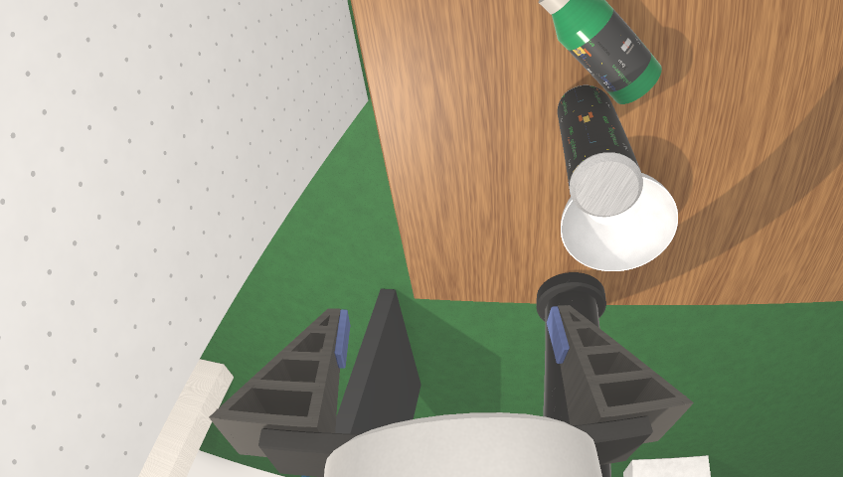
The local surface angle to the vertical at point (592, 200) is 90°.
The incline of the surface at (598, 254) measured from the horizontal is 62°.
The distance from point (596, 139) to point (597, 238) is 198 millimetres.
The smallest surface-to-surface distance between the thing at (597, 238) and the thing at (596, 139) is 23 millimetres.
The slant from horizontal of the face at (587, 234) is 47°.
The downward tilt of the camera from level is 48°.
